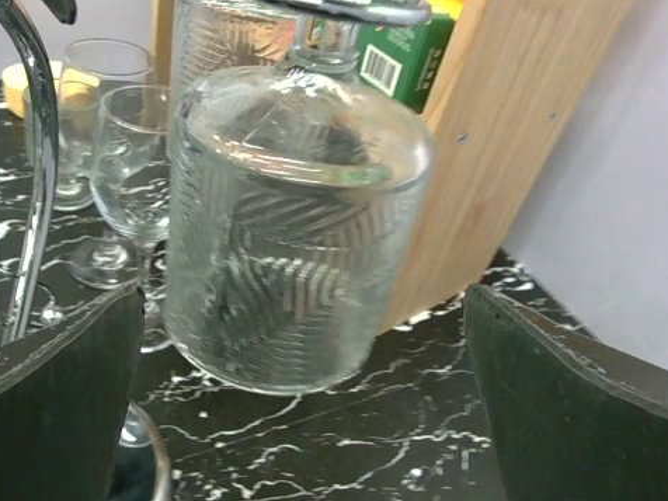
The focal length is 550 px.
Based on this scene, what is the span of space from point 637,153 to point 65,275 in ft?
1.750

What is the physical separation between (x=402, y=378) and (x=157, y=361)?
20.5cm

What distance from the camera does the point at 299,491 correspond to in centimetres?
38.1

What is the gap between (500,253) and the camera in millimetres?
670

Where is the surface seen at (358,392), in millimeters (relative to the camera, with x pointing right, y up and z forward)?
(20, -116, 458)

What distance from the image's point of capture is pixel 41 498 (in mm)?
91

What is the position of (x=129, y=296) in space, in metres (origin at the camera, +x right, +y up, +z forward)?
(-0.051, -0.012, 0.136)

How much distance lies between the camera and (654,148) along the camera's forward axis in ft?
1.652

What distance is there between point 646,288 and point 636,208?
0.078m

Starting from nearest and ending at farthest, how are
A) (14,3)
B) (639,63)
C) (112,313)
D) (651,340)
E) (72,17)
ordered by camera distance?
(112,313), (14,3), (72,17), (639,63), (651,340)

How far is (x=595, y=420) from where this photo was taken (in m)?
0.084

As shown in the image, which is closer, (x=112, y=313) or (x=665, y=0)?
(x=112, y=313)

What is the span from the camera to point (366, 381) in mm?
469

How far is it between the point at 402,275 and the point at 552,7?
22.7cm

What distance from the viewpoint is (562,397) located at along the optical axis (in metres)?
0.095

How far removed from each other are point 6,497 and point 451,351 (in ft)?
1.549

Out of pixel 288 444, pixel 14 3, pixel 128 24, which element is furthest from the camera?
pixel 128 24

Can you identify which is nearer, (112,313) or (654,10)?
(112,313)

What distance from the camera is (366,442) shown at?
423 mm

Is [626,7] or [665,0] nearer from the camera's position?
[626,7]

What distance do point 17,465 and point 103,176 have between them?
0.290 m

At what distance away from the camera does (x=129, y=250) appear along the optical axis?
50.5 centimetres

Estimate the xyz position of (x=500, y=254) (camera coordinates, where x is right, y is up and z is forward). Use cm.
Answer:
(19.9, -0.5, 66.7)
